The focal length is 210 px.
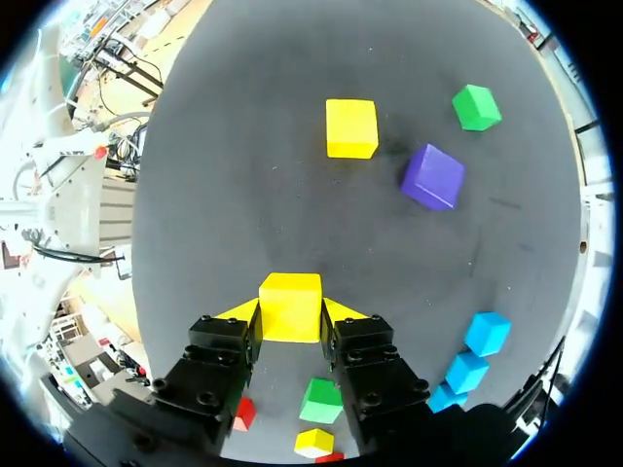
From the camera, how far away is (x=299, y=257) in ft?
0.457

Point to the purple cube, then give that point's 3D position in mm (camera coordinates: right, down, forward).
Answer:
(432, 176), at (75, -28, 95)

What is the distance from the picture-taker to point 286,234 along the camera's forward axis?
140 millimetres

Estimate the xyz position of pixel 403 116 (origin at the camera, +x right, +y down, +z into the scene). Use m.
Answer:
(0.078, -0.083, 0.123)

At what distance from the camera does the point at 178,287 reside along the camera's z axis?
159 millimetres

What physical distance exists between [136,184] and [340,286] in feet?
0.728

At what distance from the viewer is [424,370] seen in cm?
12.3

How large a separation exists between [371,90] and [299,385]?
253 mm

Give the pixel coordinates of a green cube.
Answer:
(477, 106)

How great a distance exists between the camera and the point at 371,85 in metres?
0.126

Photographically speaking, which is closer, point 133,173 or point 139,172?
point 139,172

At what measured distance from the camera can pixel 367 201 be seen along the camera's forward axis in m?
0.131

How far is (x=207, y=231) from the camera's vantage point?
0.151 meters

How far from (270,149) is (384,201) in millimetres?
88

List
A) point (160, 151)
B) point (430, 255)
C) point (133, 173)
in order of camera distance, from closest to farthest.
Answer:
point (430, 255), point (160, 151), point (133, 173)

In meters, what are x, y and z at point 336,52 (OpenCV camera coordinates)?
(0.033, -0.153, 0.129)

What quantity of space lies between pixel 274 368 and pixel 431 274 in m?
0.147

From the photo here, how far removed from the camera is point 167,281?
162 millimetres

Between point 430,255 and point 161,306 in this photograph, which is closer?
point 430,255
